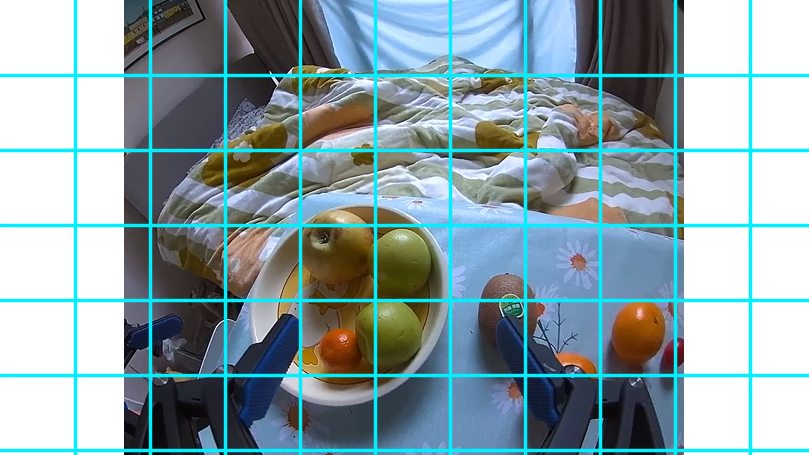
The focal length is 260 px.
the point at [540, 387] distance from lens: 2.5 inches
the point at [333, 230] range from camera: 8.4 inches
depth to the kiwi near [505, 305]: 6.9 inches
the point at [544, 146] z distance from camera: 19.9 inches
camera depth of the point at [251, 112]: 41.0 inches
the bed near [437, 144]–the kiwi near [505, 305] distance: 20.9 inches
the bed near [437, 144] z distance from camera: 24.8 inches
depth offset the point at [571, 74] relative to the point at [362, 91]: 9.9 inches
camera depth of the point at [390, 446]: 5.9 inches
